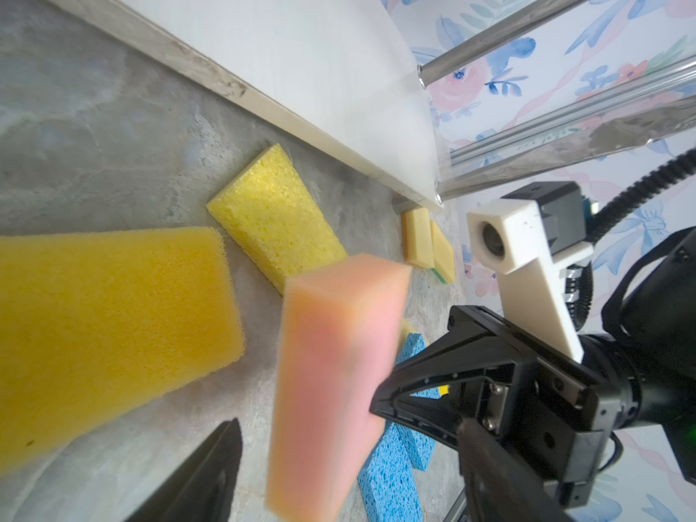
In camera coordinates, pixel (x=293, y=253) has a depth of 222 millimeters.
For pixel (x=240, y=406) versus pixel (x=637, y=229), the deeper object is pixel (x=637, y=229).
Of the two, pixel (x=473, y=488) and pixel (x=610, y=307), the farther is pixel (x=610, y=307).
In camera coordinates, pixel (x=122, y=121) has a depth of 157 millimeters.
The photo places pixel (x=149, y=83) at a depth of 172 millimeters.
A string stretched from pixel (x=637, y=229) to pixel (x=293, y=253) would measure 765 millimeters.
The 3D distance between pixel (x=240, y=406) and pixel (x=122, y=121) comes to 165 millimeters.
